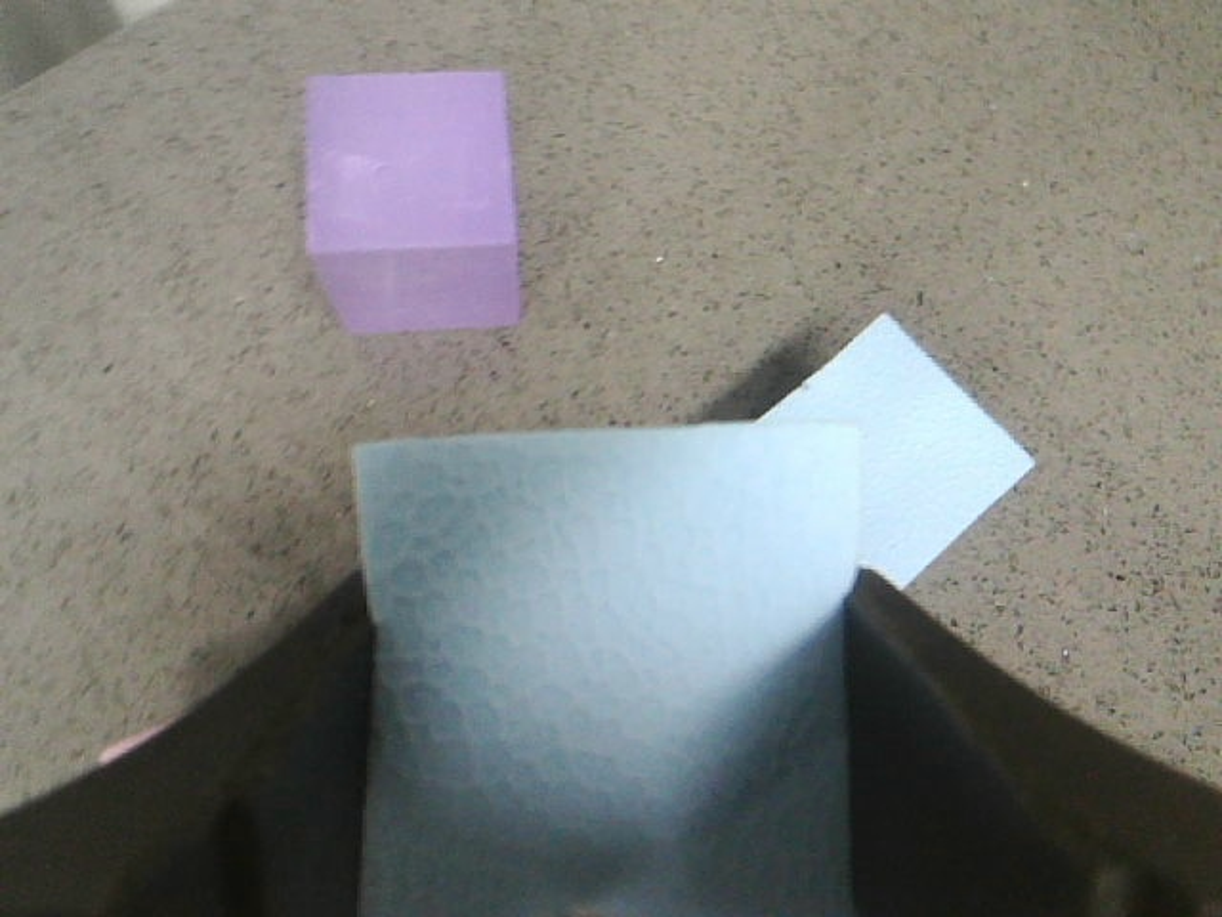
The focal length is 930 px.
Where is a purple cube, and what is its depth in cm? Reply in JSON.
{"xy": [409, 161], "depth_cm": 27.8}
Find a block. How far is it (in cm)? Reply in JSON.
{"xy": [604, 606], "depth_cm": 10.0}
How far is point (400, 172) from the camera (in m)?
0.277
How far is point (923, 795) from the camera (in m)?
0.085
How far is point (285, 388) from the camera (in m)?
0.315
